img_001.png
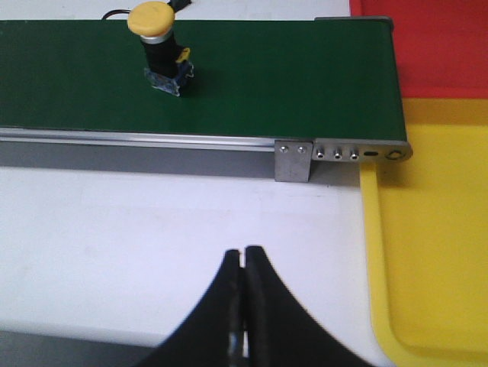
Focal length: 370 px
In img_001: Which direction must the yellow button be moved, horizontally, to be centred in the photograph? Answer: right
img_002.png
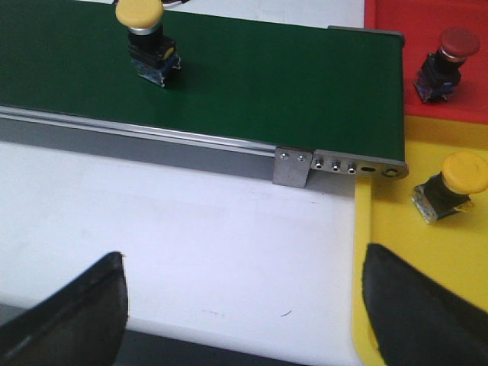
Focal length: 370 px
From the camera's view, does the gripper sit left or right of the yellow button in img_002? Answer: left
